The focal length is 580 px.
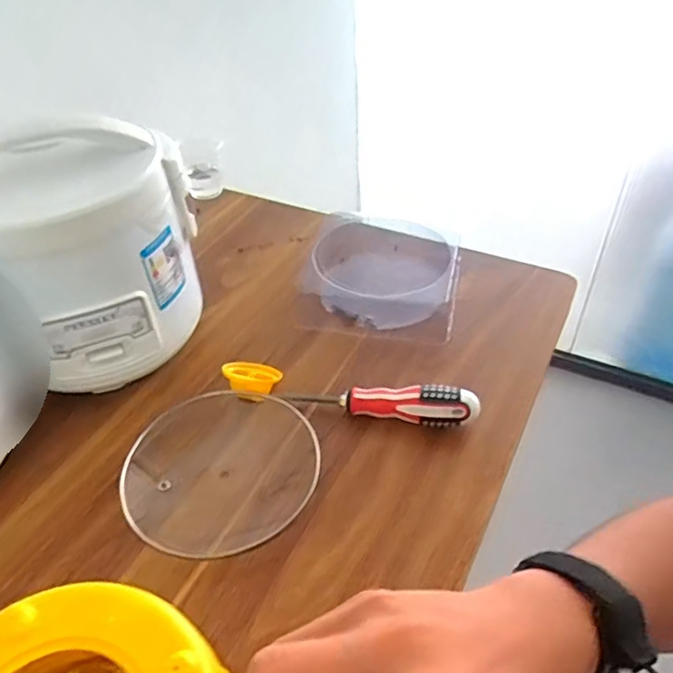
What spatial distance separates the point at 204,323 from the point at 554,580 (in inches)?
18.00

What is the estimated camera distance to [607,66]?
0.808 metres

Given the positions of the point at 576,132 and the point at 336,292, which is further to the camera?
the point at 576,132

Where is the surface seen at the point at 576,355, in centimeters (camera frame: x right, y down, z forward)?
(63.5, 4.9, 155.0)

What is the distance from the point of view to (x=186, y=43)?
73.7 centimetres

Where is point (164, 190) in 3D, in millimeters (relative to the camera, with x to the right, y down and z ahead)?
(-153, -130, 515)

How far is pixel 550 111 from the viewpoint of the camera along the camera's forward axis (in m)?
0.947

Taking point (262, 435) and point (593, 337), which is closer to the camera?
point (262, 435)

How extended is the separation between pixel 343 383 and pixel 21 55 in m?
0.661

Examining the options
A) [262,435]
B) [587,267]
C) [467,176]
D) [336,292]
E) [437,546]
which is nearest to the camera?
[437,546]

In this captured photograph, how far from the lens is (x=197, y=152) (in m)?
0.885

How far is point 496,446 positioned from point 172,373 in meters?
0.327

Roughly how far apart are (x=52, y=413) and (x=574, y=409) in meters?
1.361

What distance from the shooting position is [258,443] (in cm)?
51.0

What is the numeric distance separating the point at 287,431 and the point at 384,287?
246mm

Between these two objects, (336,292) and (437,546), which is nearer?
(437,546)

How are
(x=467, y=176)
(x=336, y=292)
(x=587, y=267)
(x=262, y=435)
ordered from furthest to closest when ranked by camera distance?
1. (x=587, y=267)
2. (x=467, y=176)
3. (x=336, y=292)
4. (x=262, y=435)

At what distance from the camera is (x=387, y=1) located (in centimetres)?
94.3

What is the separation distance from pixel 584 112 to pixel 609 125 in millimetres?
67

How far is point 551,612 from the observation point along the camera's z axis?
0.843 feet

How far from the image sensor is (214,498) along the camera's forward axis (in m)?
0.477

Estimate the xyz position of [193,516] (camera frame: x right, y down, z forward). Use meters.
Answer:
(-0.114, 0.144, 0.464)

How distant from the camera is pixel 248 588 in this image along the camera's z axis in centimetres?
42.0
